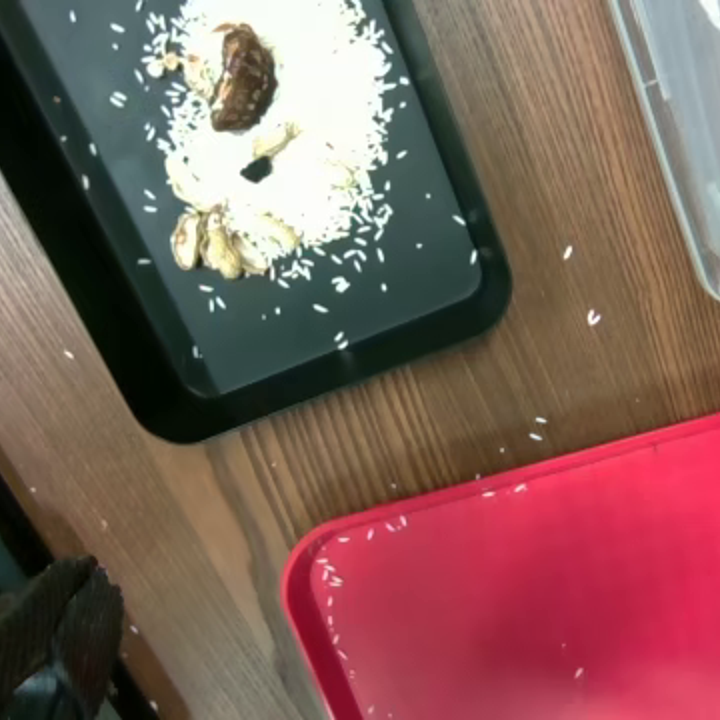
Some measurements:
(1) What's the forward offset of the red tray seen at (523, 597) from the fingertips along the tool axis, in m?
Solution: It's 0.206 meters.
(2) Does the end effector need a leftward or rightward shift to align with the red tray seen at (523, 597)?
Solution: Right for the red tray seen at (523, 597).
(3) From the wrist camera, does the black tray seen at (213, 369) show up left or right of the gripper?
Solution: I'd say left.
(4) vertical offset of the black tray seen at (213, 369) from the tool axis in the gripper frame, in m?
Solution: Shift 0.080 meters down.
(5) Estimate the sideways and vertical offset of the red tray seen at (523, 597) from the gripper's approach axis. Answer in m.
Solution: Shift 0.054 meters right and 0.215 meters down.
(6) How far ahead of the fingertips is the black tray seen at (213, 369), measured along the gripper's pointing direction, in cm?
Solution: 23.0 centimeters in the pointing direction.
